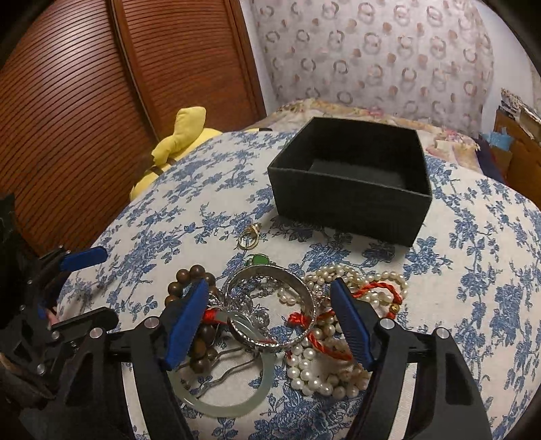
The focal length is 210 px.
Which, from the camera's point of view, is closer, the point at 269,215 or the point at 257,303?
the point at 257,303

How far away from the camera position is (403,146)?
0.619 feet

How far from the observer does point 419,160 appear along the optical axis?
0.489 feet

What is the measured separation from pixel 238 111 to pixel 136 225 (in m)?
1.086

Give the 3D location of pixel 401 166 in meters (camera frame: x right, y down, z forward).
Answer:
(0.157, -0.074, 0.203)

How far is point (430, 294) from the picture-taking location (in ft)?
0.381

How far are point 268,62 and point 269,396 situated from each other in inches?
95.07

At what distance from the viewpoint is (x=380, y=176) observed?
0.708 ft

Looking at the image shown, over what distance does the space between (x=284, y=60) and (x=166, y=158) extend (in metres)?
1.865

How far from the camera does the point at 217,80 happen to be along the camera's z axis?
87.6cm

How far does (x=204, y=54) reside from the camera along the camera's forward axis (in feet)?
2.418

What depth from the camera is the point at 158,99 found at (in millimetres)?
651

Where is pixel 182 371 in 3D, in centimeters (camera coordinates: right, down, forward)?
(-6.4, 10.5, 11.8)

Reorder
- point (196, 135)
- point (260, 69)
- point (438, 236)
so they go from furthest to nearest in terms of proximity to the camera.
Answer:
point (260, 69) → point (196, 135) → point (438, 236)

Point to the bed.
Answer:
(490, 287)

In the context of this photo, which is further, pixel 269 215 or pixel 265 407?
pixel 269 215

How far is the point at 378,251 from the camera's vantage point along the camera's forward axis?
154mm

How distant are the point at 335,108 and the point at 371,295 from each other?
1.354m
